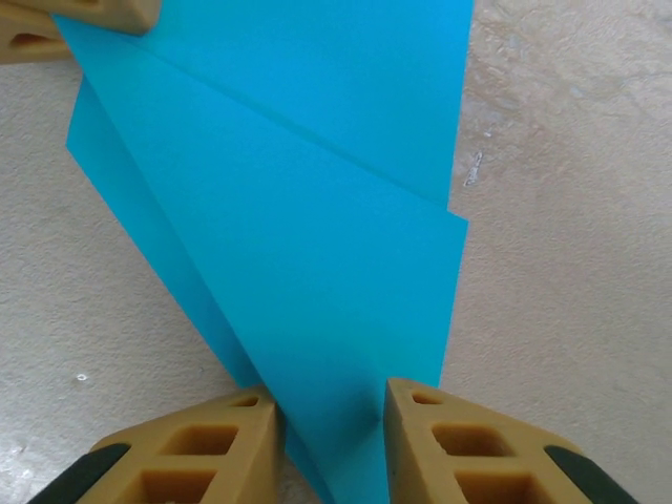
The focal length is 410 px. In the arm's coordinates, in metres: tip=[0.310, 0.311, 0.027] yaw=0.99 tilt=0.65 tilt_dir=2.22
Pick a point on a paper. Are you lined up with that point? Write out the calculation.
Paper: at (328, 265)
Going straight down, the gripper lands at: (336, 398)
Gap right in the picture ≈ -0.003 m
Gap up in the picture ≈ 0.029 m
Picture right, in the arm's axes = (cos(yaw), sin(yaw)) = (cos(0.99), sin(0.99)) = (0.549, 0.836)
Picture up, in the arm's axes = (-sin(yaw), cos(yaw)) = (-0.836, 0.549)
Move = gap right * picture right + gap up * picture up = -0.003 * (0.549, 0.836) + 0.029 * (-0.836, 0.549) = (-0.026, 0.013) m
New position = tip + move = (0.310, 0.311) + (-0.026, 0.013) = (0.284, 0.324) m
Length of the move = sqrt((-0.026)^2 + 0.013^2) = 0.029 m
Lined up (within 0.02 m)? 0.029 >= 0.02, so no
